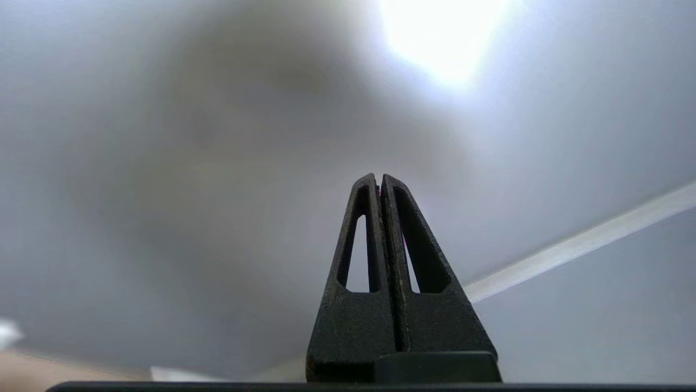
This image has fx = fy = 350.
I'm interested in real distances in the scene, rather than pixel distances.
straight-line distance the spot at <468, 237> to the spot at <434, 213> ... 4.7cm
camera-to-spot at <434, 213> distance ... 24.4cm
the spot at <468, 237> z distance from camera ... 27.0cm
